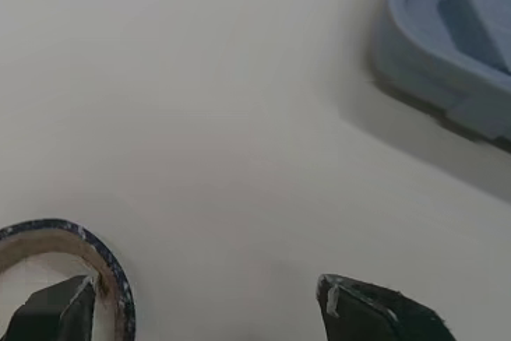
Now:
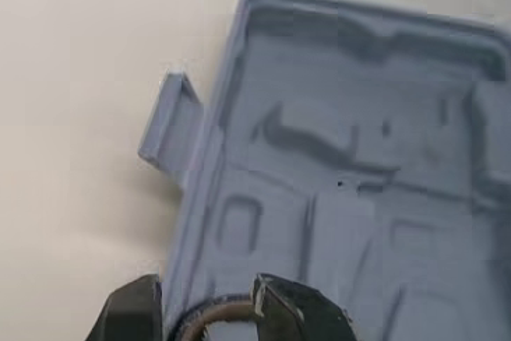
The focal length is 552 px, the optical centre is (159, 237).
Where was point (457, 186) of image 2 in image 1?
out of view
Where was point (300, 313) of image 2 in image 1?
on the gripper
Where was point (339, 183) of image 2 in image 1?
out of view
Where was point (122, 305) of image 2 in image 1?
on the gripper
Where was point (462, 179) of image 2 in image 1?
out of view
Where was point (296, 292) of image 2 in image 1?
on the gripper
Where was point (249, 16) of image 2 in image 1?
out of view
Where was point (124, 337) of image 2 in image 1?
on the gripper
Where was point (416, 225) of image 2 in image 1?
out of view
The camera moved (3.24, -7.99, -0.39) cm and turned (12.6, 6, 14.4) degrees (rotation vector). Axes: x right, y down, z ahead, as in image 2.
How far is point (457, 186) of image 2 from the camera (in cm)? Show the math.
Same point in image 1: out of view, so can't triangulate
Depth by eye: about 19.7 cm
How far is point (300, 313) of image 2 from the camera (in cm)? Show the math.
Same point in image 1: it moves with the camera, so can't triangulate
Depth by eye: about 7.7 cm
